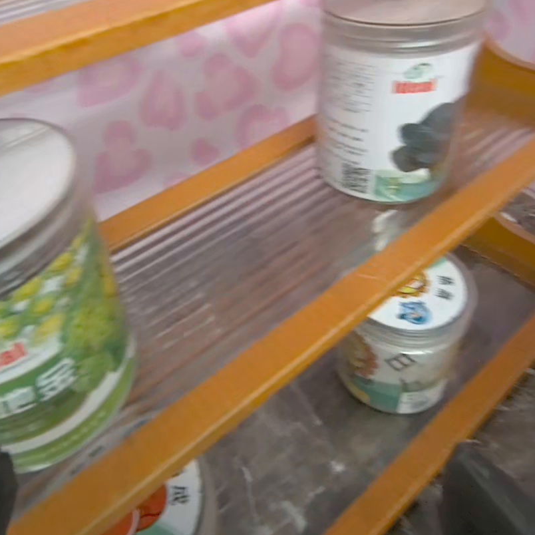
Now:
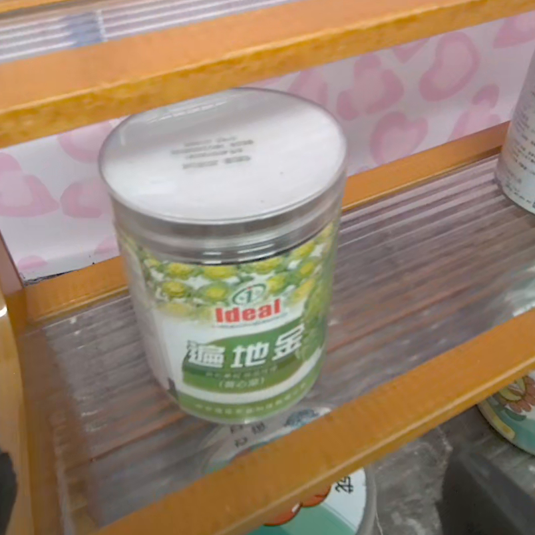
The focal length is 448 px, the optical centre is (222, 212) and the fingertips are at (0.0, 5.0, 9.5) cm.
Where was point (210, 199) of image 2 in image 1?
out of view
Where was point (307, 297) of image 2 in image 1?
[60, 331]
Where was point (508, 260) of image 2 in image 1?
[319, 241]
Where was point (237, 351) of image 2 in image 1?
out of view
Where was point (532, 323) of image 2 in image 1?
[329, 300]
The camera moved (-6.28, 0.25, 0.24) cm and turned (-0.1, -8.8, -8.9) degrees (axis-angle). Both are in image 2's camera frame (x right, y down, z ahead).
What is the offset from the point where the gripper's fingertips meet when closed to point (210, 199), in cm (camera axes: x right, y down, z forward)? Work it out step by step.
Same point in image 1: out of view, so can't triangulate
Estimated depth: about 12.7 cm
Right of the camera = (x - centre x) * depth / focal length = (210 - 222) * 12.7 / 448 = -0.3 cm
Down from the camera = (y - centre y) * depth / focal length = (199 - 212) * 12.7 / 448 = -0.4 cm
Offset = (right, down, depth) - fingertips = (-0.3, -0.4, 12.7) - (0.0, 5.0, 9.5) = (-0.3, -5.4, 3.2) cm
Between the fingers? no
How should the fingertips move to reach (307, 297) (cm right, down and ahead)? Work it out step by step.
Same point in image 1: (60, 331)
Lens distortion: small
Without the rotation = (60, 331) rotated by (0.1, 8.8, 8.9) degrees = (119, 305)
Shift in x = 119 - 307 = -188 px
Pixels from centre = 119 - 222 = -103 px
Depth = (focal length * move right - pixels from centre * move ahead) / shift = (448 * (-6.28) - (-103) * 0.24) / (-188) = (-2813.44 - (-24.72)) / (-188) = -2788.72 / (-188) = 14.8 cm
Right of the camera: about 2.8 cm
Down from the camera: about 2.6 cm
Offset = (right, down, depth) - fingertips = (2.8, 2.6, 14.8) - (0.0, 5.0, 9.5) = (2.8, -2.4, 5.3) cm
Between the fingers? no
